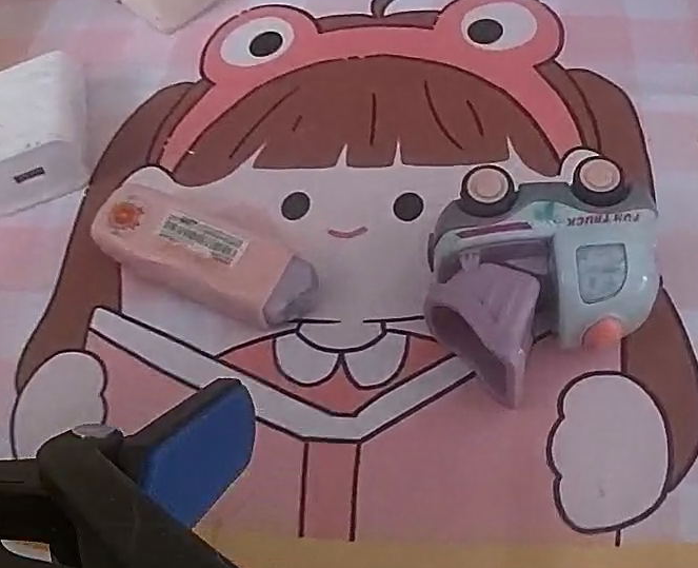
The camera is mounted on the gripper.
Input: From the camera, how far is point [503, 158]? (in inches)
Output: 10
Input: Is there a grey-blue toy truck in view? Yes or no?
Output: yes
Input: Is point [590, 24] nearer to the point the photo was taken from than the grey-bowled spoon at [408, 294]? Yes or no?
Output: not in this picture
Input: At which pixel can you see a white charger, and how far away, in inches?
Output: [27, 131], 10 inches
